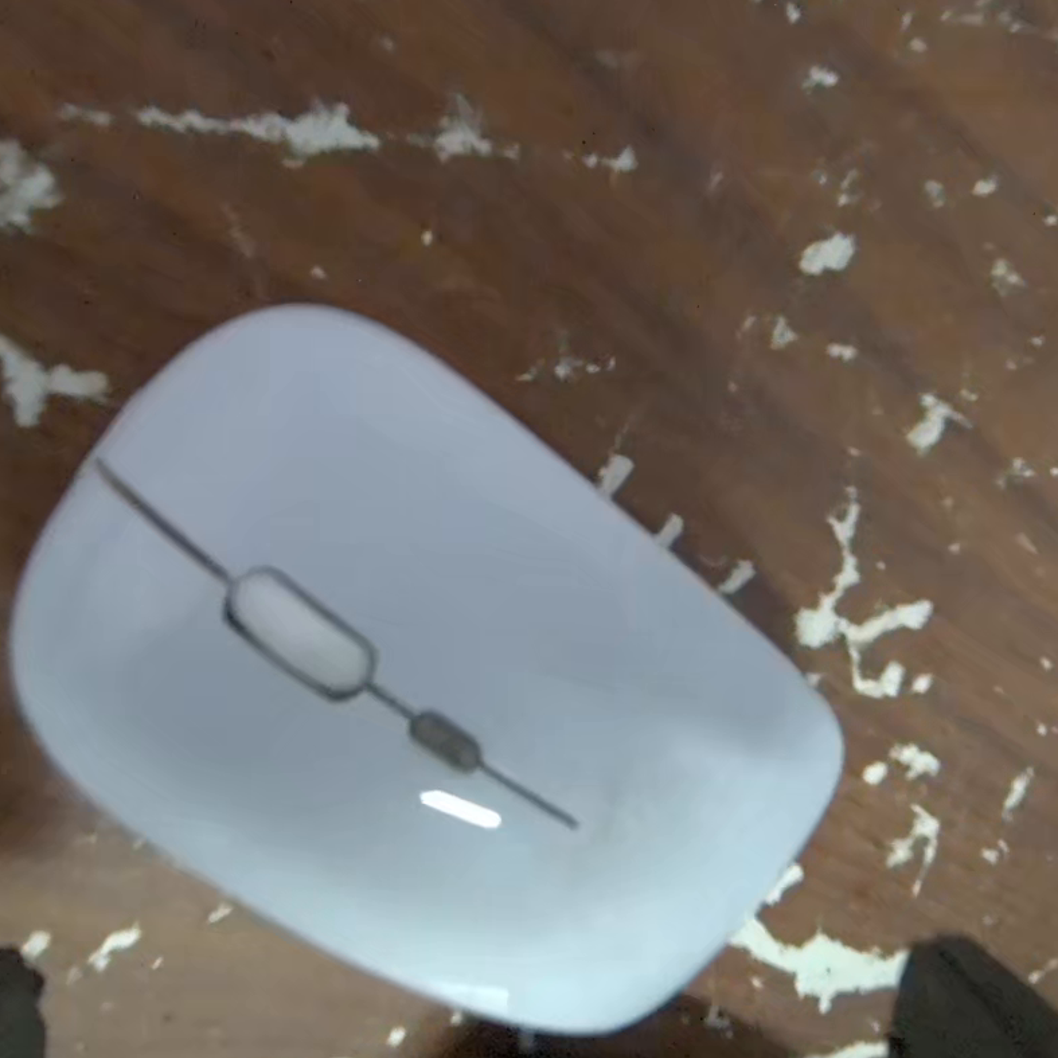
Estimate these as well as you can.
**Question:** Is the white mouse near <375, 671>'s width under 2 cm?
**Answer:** no

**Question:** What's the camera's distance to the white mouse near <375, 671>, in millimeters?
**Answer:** ~90 mm

